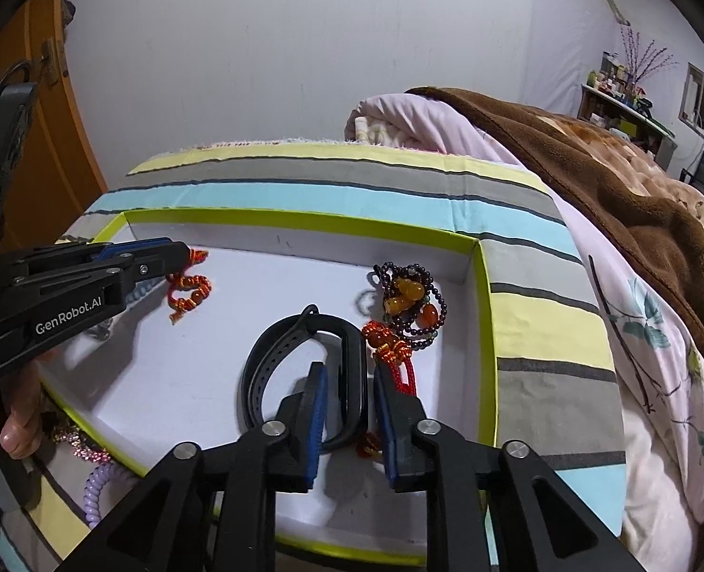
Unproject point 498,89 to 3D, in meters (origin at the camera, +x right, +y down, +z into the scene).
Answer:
(0.798, -1.084, 1.179)

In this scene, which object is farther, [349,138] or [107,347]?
[349,138]

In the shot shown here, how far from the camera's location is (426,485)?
6.4 cm

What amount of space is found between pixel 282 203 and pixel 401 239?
0.400 feet

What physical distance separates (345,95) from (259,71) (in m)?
0.379

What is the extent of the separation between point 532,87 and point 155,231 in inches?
77.20

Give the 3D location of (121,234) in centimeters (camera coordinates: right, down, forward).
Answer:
(-20.2, -4.8, 19.5)

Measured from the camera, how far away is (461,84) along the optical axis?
1.132m

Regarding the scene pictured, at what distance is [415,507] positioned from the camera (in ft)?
0.301

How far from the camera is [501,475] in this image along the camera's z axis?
0.059 meters

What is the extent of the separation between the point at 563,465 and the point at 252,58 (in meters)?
1.317

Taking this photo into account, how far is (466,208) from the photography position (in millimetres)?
224

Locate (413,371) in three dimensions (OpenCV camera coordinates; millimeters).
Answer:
(30, 41, 134)

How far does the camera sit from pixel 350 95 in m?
1.071

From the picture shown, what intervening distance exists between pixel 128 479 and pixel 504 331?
213mm

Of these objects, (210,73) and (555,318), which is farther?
(210,73)

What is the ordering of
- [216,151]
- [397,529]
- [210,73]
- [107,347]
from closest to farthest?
[397,529] < [107,347] < [216,151] < [210,73]

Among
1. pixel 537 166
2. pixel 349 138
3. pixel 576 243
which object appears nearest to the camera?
pixel 576 243

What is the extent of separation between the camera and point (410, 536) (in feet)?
0.272

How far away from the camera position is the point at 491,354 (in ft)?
0.348

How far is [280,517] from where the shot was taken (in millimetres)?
89

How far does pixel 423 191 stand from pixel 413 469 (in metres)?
0.228

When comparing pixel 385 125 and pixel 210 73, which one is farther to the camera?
pixel 210 73
